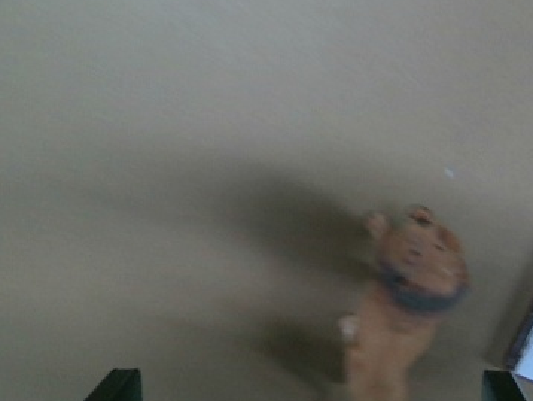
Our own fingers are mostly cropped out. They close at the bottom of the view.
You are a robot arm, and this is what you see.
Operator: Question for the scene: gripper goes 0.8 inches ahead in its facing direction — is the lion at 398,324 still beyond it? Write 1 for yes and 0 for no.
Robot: 1
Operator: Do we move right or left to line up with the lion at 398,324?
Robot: right
